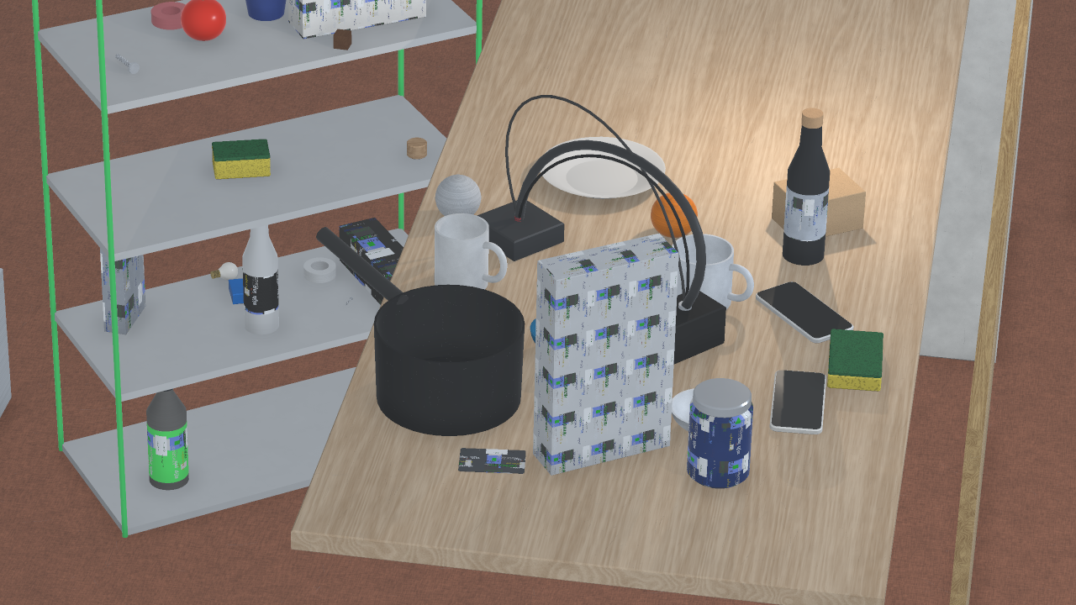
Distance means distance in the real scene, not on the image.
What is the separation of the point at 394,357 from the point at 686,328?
429mm

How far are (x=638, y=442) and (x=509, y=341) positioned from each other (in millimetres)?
253

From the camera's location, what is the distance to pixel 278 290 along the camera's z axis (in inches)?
245.83

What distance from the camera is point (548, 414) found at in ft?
15.02

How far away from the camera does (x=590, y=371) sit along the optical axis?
455.7 centimetres

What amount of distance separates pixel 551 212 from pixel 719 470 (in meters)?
0.75

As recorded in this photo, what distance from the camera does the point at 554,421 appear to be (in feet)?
14.99

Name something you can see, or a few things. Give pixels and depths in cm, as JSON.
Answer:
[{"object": "sponge", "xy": [855, 360], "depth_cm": 481.8}, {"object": "bottle", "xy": [807, 195], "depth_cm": 502.6}]

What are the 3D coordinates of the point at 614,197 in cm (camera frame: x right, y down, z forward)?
(11.1, -15.4, 519.9)

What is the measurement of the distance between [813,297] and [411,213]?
7.128 ft

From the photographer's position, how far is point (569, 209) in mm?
5210

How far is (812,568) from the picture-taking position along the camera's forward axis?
444.8 cm

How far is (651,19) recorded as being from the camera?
18.847 ft

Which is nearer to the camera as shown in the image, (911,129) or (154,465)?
(911,129)

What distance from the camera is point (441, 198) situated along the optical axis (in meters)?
5.14

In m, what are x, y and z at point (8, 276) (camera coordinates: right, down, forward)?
(-1.015, -0.051, 6.825)

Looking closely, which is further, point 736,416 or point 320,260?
point 320,260

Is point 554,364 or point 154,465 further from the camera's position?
point 154,465
